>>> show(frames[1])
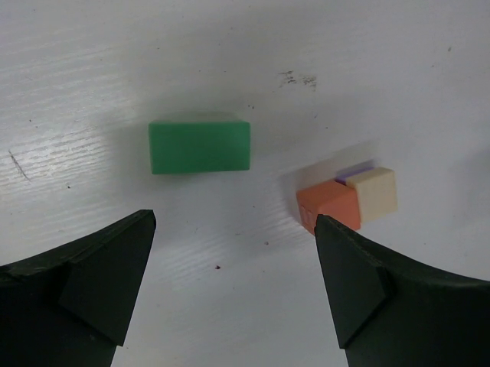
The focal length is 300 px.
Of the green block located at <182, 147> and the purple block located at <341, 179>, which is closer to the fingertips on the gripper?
green block

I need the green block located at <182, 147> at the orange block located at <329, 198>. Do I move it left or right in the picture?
right

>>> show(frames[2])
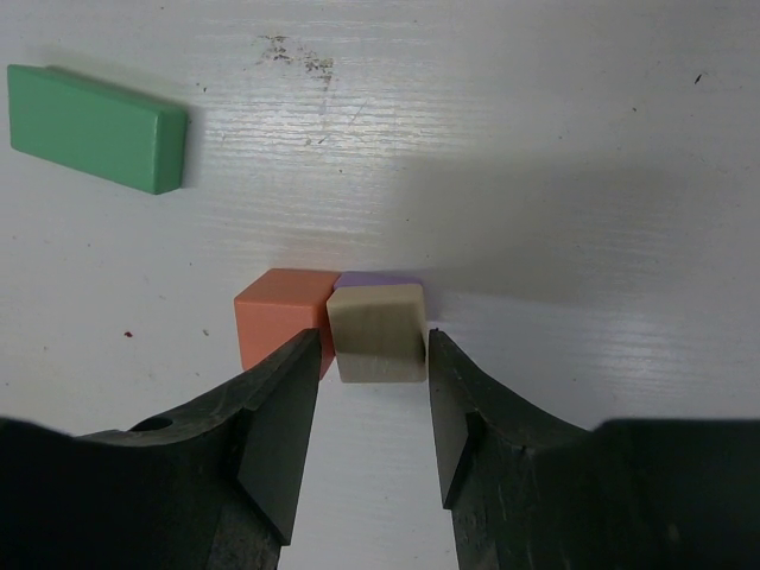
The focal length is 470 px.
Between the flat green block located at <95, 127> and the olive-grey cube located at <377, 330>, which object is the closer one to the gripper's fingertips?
olive-grey cube

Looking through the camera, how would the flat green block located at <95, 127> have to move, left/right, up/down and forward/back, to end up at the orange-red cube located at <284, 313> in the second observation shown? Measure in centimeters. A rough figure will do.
7 right, then 6 down, then 1 back

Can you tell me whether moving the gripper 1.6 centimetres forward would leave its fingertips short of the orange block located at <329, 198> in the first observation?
yes

